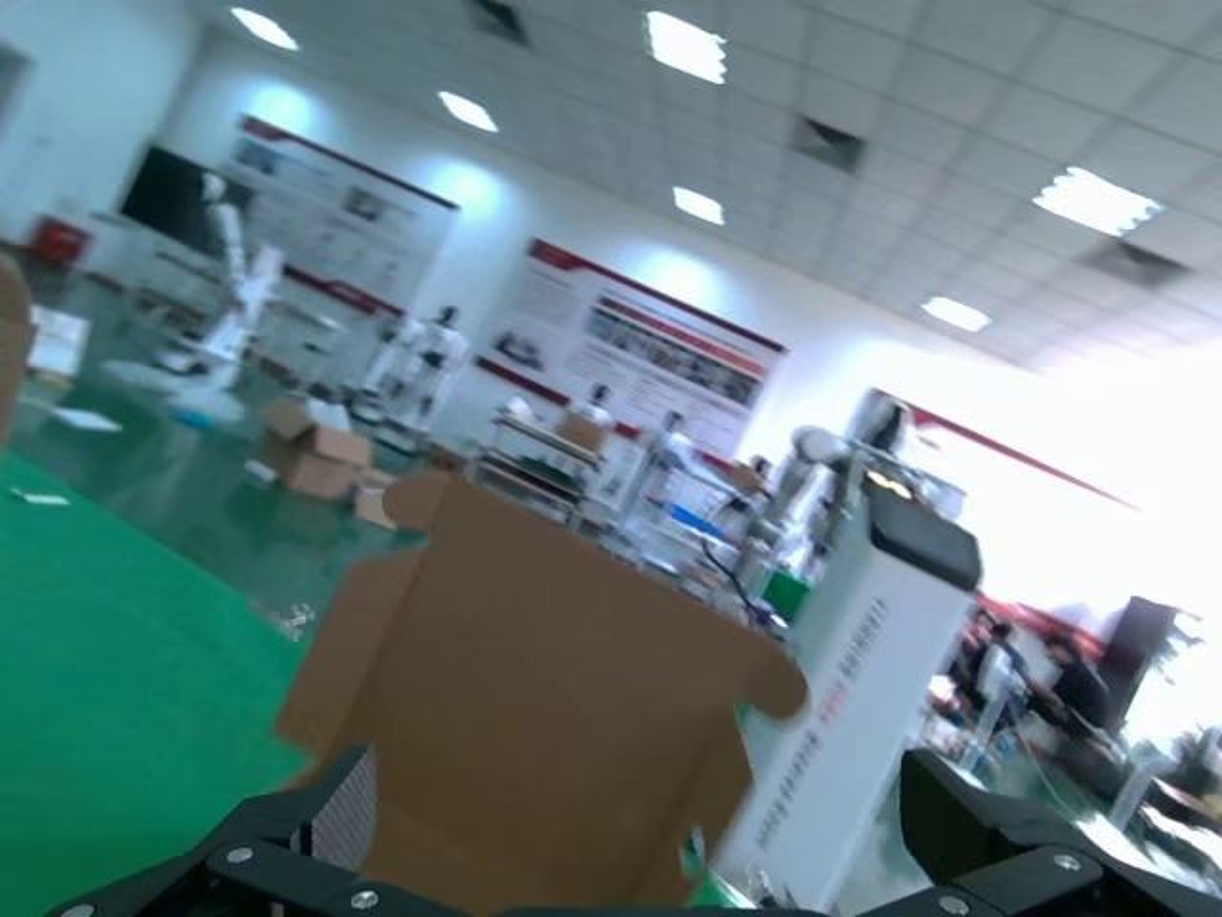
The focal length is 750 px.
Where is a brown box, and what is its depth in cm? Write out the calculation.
Location: (552, 707)
Edges: (323, 624), (721, 840)
Size in pixels = √((721 - 323)² + (840 - 624)²) = 453 px
Physical size ≈ 28.8 cm
Distance from the camera = focal length · physical size / size in pixels = 750 · 28.8 / 453 = 47.7 cm
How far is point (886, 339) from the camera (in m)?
6.349
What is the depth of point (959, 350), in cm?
630.2
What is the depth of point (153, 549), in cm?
84.5
